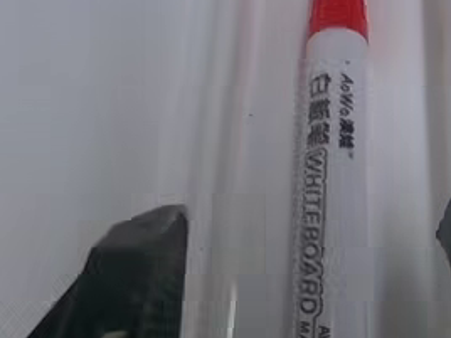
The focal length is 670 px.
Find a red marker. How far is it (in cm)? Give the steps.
Location: (330, 249)
Opposite edges: (289, 235), (366, 237)
Size in the image = sqrt((366 - 289)^2 + (237 - 235)^2) = 77 px
Actual size ≈ 1.5 cm
Depth = focal length * actual size / size in the image = 670 * 1.5 / 77 = 13.1 cm
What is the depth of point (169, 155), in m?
0.140
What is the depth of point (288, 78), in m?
0.149
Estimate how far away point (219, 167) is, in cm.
14.0
